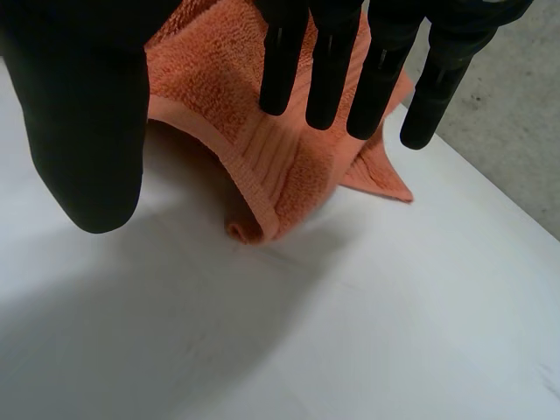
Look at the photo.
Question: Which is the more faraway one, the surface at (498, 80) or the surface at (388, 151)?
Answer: the surface at (498, 80)

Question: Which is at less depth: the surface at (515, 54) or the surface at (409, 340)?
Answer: the surface at (409, 340)

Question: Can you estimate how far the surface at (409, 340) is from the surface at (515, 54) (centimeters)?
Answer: roughly 49.9 cm

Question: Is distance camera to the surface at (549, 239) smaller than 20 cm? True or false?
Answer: false

